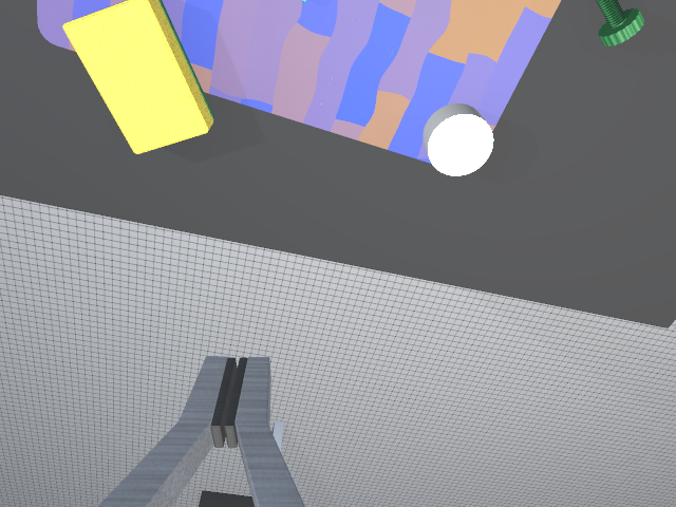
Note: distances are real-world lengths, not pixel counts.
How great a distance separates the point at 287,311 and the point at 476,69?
1.323 m

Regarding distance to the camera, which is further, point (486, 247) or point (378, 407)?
point (378, 407)

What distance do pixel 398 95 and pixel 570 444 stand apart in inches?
83.19

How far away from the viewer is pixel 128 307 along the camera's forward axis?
5.354 ft

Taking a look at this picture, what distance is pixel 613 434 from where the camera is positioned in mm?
2030

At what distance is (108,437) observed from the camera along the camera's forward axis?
2.021 m

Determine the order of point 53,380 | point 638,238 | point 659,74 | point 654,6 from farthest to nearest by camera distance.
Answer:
point 53,380 > point 638,238 > point 659,74 > point 654,6

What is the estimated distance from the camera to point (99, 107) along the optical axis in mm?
412

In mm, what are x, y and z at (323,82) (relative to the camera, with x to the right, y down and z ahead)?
(-12, -139, 401)

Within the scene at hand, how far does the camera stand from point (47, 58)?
390 mm

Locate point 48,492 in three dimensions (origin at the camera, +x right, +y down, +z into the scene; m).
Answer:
(-1.320, 1.089, 2.245)

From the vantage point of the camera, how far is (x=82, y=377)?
1819mm

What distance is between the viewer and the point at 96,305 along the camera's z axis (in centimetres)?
162.6

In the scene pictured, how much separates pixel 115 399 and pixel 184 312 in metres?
0.556

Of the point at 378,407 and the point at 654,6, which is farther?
the point at 378,407

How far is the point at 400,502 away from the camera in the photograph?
2309mm

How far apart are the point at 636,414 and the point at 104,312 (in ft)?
6.687
